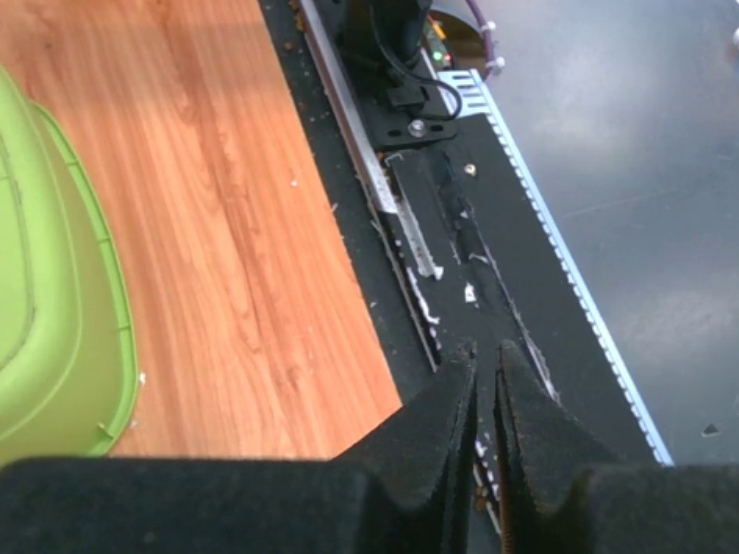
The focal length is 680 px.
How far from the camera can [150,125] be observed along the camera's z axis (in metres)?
0.451

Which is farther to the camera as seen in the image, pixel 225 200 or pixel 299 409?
pixel 225 200

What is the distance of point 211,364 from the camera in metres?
0.398

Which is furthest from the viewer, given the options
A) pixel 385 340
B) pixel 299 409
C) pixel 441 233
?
pixel 441 233

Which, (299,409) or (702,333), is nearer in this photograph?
(299,409)

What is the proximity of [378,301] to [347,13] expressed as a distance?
18.5cm

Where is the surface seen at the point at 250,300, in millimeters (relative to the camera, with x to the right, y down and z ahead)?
(-68, 14, 419)

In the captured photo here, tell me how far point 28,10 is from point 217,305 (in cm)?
23.1

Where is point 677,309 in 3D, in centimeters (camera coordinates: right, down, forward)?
(23.0, 2.5, 47.4)

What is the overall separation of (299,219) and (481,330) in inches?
5.36

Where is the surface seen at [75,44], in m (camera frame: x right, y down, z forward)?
(-0.183, -0.148, 0.463)

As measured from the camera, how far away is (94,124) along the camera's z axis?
0.444 metres

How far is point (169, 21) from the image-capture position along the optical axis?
48.3 cm

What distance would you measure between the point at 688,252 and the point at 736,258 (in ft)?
0.157

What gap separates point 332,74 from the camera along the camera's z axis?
470 mm

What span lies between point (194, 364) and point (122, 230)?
92 millimetres

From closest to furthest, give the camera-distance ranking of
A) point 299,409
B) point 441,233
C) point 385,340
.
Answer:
point 299,409, point 385,340, point 441,233

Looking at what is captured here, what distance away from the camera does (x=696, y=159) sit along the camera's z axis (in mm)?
538

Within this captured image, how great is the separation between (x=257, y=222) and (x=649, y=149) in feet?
1.056

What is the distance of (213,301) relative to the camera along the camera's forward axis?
1.360 feet

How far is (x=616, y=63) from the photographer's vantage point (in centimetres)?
56.2

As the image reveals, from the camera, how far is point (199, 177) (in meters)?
0.444

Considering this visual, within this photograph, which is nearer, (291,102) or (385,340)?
(385,340)
